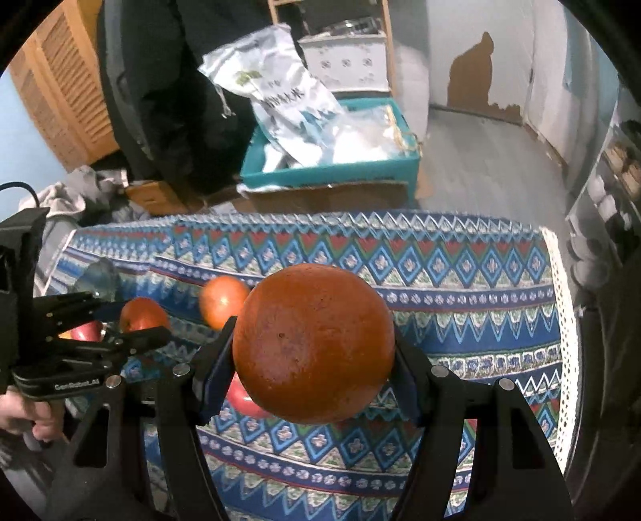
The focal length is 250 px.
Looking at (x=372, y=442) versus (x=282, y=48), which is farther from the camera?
(x=282, y=48)

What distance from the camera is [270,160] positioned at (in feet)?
1.724

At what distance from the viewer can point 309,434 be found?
0.205 meters

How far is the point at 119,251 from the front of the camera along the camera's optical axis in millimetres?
414

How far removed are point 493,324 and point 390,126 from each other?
0.345 m

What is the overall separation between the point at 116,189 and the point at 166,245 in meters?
0.838

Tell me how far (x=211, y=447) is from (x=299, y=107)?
603 millimetres

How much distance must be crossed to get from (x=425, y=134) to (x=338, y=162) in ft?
2.524

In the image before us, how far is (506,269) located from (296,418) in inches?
11.70

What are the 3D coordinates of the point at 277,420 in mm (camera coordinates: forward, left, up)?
(219, 34, -170)

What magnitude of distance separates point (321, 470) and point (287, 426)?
2.42 inches

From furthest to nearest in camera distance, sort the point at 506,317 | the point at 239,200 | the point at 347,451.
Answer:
the point at 239,200, the point at 506,317, the point at 347,451

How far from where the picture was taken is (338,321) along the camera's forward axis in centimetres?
7.5

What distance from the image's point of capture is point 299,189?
0.469 meters

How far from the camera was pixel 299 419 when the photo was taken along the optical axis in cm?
7.7

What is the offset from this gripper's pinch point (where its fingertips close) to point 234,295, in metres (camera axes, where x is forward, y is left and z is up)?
(0.123, 0.080, -0.001)

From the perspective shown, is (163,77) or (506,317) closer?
(506,317)

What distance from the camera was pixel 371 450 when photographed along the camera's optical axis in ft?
0.601

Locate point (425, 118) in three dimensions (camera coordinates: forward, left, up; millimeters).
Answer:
(857, -496, 607)

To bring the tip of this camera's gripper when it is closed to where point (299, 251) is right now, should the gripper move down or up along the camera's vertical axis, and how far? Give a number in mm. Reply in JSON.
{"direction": "up", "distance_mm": 46}

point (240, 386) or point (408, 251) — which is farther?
point (408, 251)

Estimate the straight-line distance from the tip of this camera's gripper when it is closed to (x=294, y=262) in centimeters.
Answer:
18.3

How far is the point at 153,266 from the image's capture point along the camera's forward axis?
0.327 metres

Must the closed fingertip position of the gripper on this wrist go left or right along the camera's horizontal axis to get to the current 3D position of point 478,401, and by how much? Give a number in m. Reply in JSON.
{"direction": "right", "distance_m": 0.056}

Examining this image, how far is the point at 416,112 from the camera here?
841mm

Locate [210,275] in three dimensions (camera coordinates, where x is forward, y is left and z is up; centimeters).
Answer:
(32.4, 13.7, -2.2)

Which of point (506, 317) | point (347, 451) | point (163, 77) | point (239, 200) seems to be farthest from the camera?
point (239, 200)
